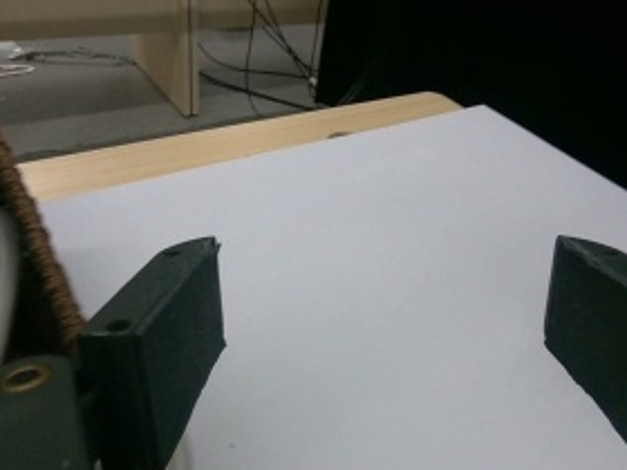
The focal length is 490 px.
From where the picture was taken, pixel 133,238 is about 398 millimeters away.
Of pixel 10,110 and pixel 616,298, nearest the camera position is pixel 616,298.
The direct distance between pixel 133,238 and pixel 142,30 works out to 1421 millimeters.
